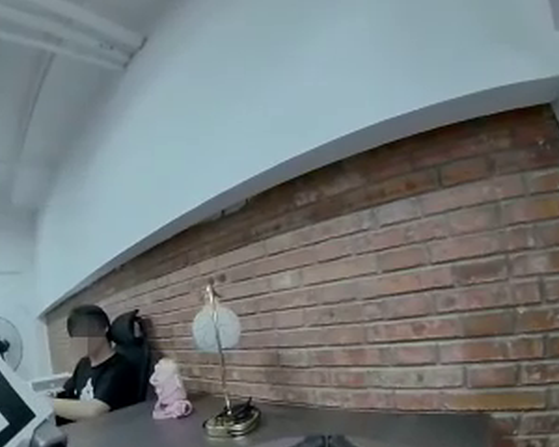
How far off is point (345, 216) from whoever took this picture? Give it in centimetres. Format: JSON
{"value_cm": 74.4}
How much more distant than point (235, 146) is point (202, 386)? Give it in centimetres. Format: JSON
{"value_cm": 13.9}
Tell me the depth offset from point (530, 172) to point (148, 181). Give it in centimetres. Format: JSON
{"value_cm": 75.0}
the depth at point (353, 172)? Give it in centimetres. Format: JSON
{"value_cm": 75.7}
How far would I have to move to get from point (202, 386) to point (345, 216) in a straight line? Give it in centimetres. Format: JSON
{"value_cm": 87.7}
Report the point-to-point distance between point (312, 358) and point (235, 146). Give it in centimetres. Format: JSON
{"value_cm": 66.5}
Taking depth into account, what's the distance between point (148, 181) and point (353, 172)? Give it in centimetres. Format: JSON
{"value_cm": 89.7}
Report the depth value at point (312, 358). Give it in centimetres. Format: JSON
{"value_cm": 72.2}
